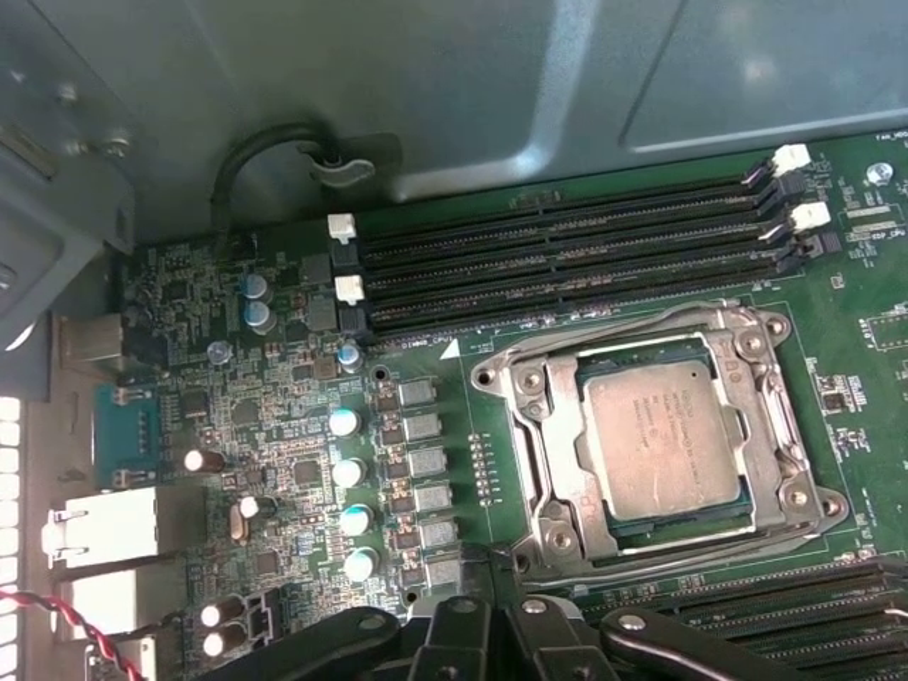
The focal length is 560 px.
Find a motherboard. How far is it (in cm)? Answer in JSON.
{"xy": [632, 379], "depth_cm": 16.7}
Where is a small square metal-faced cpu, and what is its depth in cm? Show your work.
Position in the image: (660, 446)
Edge pixels: (645, 366), (673, 514)
Apparent size = sqrt((673 - 645)**2 + (514 - 366)**2) = 151 px
True size ~ 4.3 cm
Distance = focal length * true size / apparent size = 560 * 4.3 / 151 = 15.9 cm
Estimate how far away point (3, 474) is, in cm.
13.0
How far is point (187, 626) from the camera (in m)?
0.158
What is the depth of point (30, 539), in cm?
13.3
